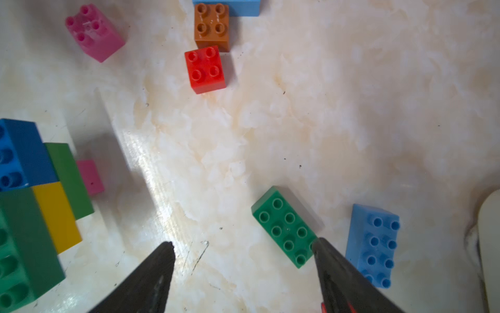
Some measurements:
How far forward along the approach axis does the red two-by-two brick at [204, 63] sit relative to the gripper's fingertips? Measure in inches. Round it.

5 inches

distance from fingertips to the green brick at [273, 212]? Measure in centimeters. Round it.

7 centimeters

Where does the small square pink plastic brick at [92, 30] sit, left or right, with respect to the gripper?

left

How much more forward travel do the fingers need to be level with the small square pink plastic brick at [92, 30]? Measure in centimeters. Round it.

12 centimeters

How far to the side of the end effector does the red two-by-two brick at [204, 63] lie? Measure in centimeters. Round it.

4 centimeters to the left

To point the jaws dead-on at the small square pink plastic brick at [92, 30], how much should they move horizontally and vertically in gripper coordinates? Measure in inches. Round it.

5 inches to the left, 4 inches up

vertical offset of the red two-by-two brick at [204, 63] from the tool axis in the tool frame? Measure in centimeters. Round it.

8 centimeters up

